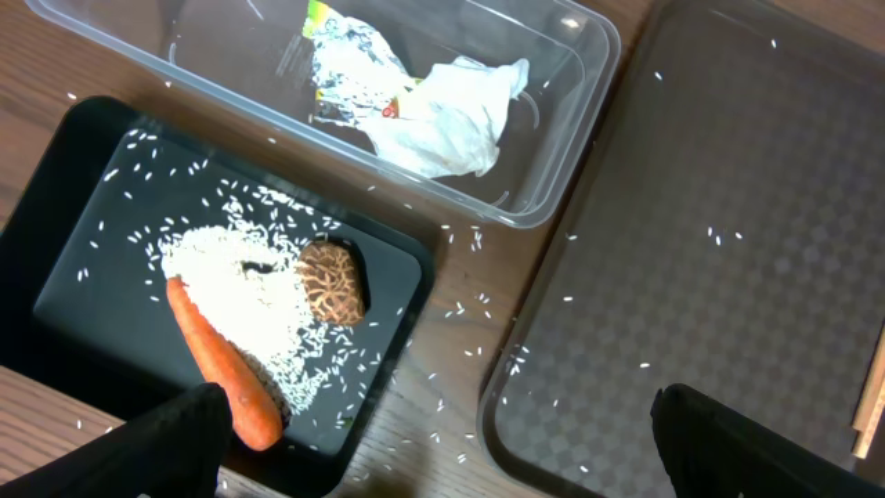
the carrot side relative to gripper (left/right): left
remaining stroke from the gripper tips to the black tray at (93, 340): 19.4 centimetres
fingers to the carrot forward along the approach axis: 17.0 centimetres
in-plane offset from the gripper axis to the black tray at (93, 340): 26.1 centimetres left, 13.4 centimetres down
